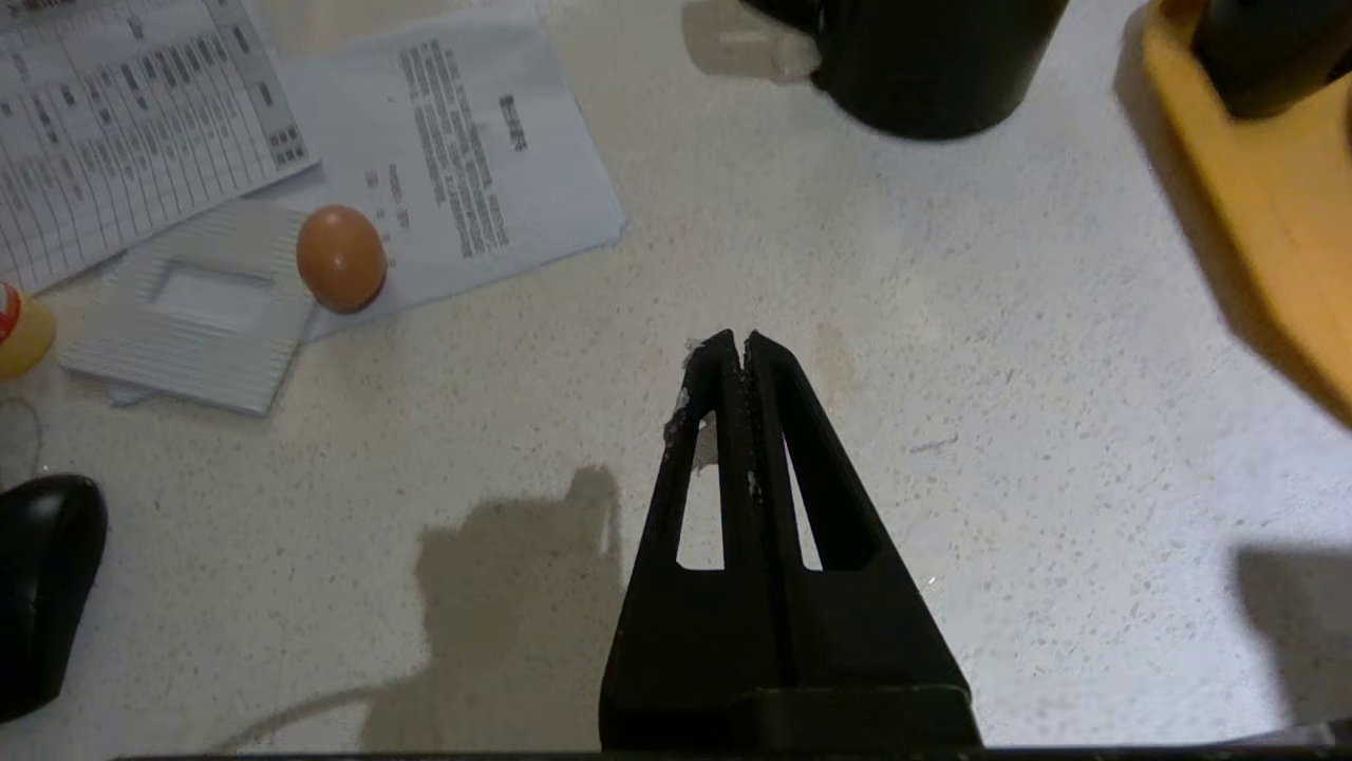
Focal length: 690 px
[request] How far should the jaws open to grab the brown egg seen at (340, 252) in centimeters?
[reply] 4.8 centimetres.
[request] What's the depth of the brown egg seen at (340, 252) in this frame in centimeters?
[reply] 37.2 centimetres.
